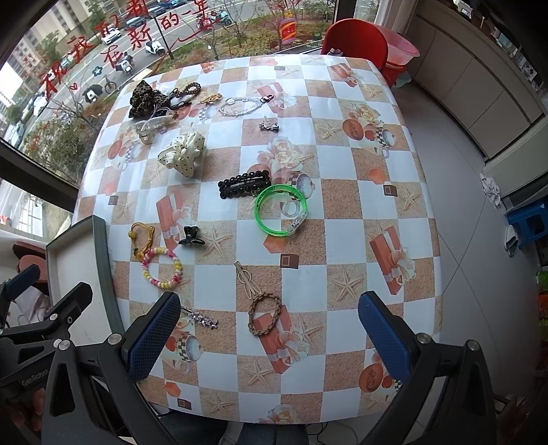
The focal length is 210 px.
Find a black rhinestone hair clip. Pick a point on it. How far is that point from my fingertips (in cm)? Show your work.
Where the fingertips would meet: at (270, 291), depth ~ 12.9 cm
Black rhinestone hair clip: at (252, 182), depth ~ 31.3 cm
Forward = object depth - fingertip depth = 31.3 - 12.9 = 18.4 cm
Right of the fingertips ~ -2.6 cm
Down from the fingertips ~ -11.3 cm
Straight-line distance = sqrt(forward**2 + right**2 + down**2) = sqrt(18.4**2 + (-2.6)**2 + (-11.3)**2) = 21.7 cm
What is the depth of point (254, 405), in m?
0.244
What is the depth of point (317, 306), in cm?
27.8
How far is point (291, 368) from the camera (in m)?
0.259
